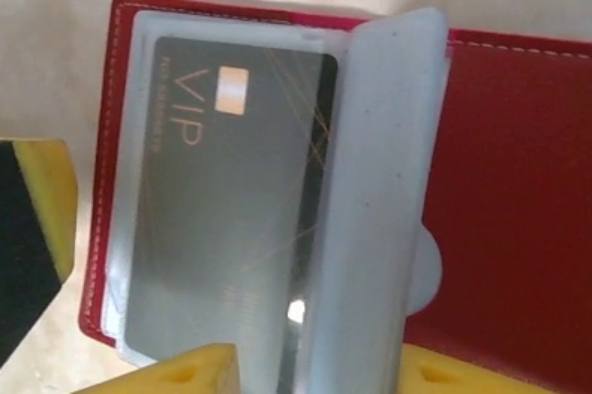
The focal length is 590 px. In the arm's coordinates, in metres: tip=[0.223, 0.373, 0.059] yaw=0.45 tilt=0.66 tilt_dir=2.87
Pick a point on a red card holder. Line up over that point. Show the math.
Red card holder: at (576, 219)
Where the gripper would land: (319, 366)
Gap right in the picture ≈ 0.034 m
Gap up in the picture ≈ 0.021 m
Picture right, in the arm's axes = (cos(yaw), sin(yaw)) = (cos(0.45), sin(0.45)) = (0.900, 0.435)
Picture up, in the arm's axes = (-sin(yaw), cos(yaw)) = (-0.435, 0.900)
Move = gap right · picture right + gap up · picture up = 0.034 · (0.900, 0.435) + 0.021 · (-0.435, 0.900) = (0.021, 0.034) m
Goal = tip + move = (0.223, 0.373) + (0.021, 0.034) = (0.244, 0.407) m
Distance to move = √(0.021² + 0.034²) = 0.040 m
Lined up to begin with (within 0.02 m)? 0.040 ≥ 0.02, so no
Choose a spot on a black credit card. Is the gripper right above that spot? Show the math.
Black credit card: at (224, 205)
Where the gripper would land: (319, 366)
Gap right in the picture ≈ -0.045 m
Gap up in the picture ≈ 0.020 m
Picture right, in the arm's axes = (cos(yaw), sin(yaw)) = (cos(0.45), sin(0.45)) = (0.900, 0.435)
Picture up, in the arm's axes = (-sin(yaw), cos(yaw)) = (-0.435, 0.900)
Move = gap right · picture right + gap up · picture up = -0.045 · (0.900, 0.435) + 0.020 · (-0.435, 0.900) = (-0.049, -0.002) m
Goal = tip + move = (0.223, 0.373) + (-0.049, -0.002) = (0.174, 0.371) m
Distance to move = √((-0.049)² + (-0.002)²) = 0.049 m
Lined up (within 0.02 m)? 0.049 ≥ 0.02, so no
